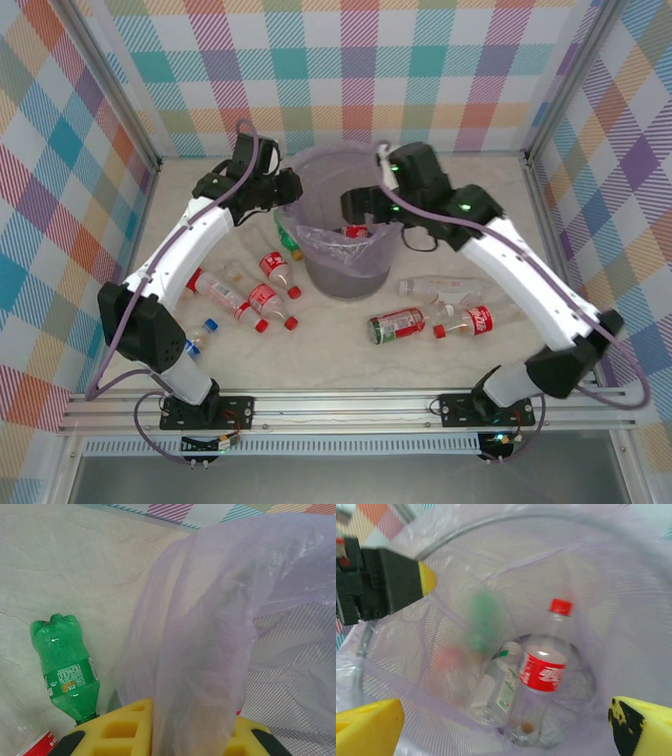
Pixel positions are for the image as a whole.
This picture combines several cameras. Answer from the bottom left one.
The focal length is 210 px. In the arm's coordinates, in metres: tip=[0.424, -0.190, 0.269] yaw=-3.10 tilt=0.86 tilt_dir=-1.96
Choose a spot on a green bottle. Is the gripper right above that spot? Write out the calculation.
Green bottle: at (65, 672)
Going straight down, the gripper lands at: (166, 708)
Error right in the image ≈ -0.043 m
Error up in the image ≈ 0.034 m
Image right, in the arm's axes = (cos(yaw), sin(yaw)) = (cos(-3.10), sin(-3.10)) = (-0.999, -0.042)
Image up, in the arm's axes = (-sin(yaw), cos(yaw)) = (0.042, -0.999)
Move = error right × image right + error up × image up = -0.043 × (-0.999, -0.042) + 0.034 × (0.042, -0.999) = (0.044, -0.032) m
Target = tip + move = (0.424, -0.190) + (0.044, -0.032) = (0.468, -0.222) m
Length of the move = √(0.044² + (-0.032)²) = 0.054 m
Lined up (within 0.02 m)? 0.054 ≥ 0.02, so no
